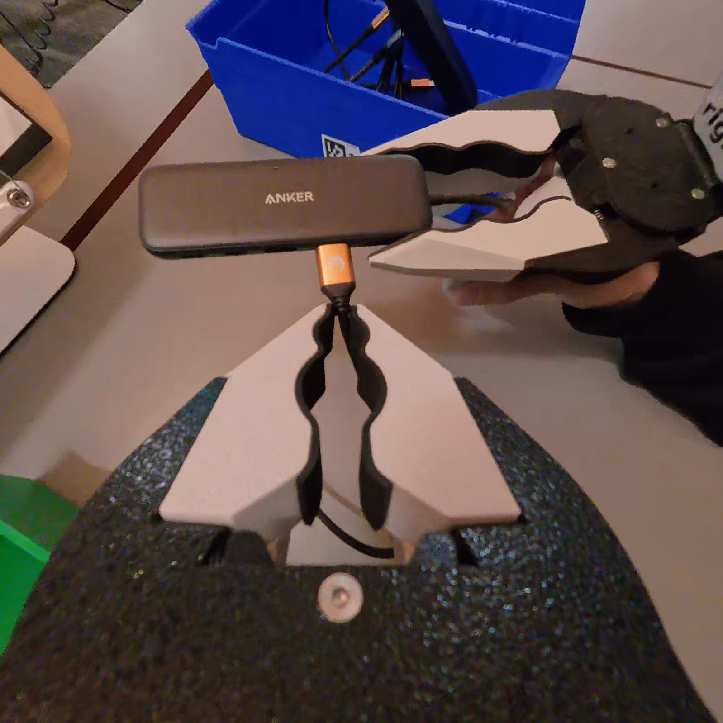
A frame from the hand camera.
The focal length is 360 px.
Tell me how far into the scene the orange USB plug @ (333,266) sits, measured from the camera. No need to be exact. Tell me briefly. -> Maybe 15 cm.
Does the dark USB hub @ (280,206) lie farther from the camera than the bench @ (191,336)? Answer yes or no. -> no
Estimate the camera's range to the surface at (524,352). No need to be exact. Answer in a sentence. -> That's 31 cm.
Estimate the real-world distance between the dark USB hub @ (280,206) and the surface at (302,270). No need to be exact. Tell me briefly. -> approx 19 cm
